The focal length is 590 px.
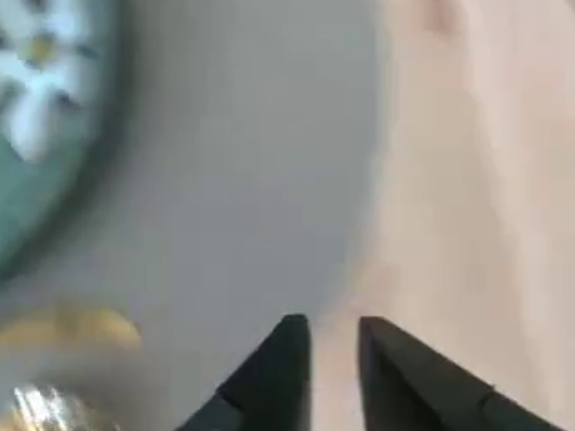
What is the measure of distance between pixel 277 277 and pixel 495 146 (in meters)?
0.10

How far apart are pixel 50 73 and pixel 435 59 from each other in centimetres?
14.6

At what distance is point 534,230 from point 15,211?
195mm

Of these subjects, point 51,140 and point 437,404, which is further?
point 51,140

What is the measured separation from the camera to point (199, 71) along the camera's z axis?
0.23 meters

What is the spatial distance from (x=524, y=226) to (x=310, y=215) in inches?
3.23

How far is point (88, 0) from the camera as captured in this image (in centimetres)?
22.2

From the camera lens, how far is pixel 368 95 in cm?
23.0

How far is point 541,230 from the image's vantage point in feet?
0.74

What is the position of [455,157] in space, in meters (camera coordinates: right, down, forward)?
(0.065, -0.022, 0.227)

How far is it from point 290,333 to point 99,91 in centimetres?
15.3

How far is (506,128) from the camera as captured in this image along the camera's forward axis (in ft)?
0.74

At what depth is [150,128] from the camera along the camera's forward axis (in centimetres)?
23.3

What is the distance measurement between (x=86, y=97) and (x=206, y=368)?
0.367 feet

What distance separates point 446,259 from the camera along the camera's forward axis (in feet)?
0.74

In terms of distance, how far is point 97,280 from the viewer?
0.761ft

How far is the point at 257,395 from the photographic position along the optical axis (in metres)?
0.07

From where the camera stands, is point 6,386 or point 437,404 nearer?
point 437,404

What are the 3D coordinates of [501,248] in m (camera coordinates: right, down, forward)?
(0.082, 0.013, 0.225)

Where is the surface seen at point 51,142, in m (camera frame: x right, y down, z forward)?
(-0.087, -0.027, 0.219)
